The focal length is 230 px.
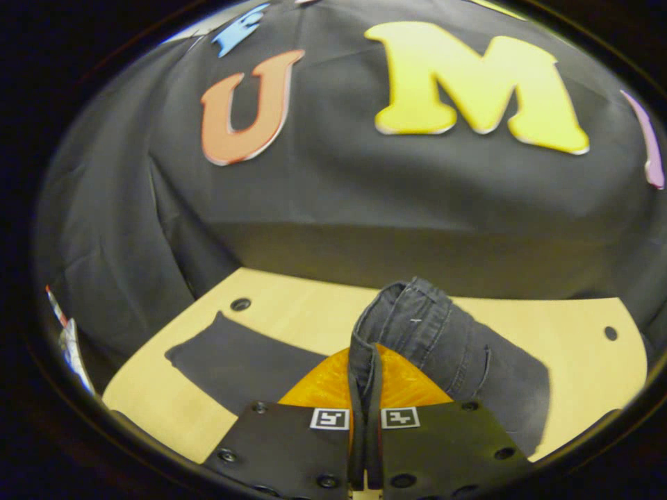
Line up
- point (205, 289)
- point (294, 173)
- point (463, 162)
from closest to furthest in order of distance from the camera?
point (463, 162)
point (294, 173)
point (205, 289)

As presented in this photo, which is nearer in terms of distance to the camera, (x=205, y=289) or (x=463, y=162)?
(x=463, y=162)

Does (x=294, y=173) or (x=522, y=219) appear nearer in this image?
(x=522, y=219)

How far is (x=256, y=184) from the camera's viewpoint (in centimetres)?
40.2

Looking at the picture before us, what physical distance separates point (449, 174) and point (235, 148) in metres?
0.39

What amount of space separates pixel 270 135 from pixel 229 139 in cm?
10.7

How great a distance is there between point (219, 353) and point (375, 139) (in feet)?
1.48

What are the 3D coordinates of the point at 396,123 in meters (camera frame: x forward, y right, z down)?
(0.269, 0.084, -0.211)

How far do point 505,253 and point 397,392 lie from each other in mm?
356

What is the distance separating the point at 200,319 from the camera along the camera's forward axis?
381mm

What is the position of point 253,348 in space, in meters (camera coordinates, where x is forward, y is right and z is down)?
(0.306, -0.130, 0.172)

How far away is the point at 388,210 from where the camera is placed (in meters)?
0.34

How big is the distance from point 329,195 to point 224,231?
281 millimetres

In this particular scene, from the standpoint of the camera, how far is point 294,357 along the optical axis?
28.4cm

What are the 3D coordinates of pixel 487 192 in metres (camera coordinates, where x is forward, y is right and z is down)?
(0.264, 0.224, -0.100)

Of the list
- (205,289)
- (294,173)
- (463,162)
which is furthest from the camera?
(205,289)

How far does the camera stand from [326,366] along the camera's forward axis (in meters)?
0.11

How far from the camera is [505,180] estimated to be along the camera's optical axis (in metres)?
0.24

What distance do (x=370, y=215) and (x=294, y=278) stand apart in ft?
0.81

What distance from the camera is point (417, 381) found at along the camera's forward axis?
8.3 cm

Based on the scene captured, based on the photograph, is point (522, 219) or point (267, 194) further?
point (267, 194)

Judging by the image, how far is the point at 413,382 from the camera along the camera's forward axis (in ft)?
0.27

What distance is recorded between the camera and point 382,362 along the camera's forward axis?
106 mm
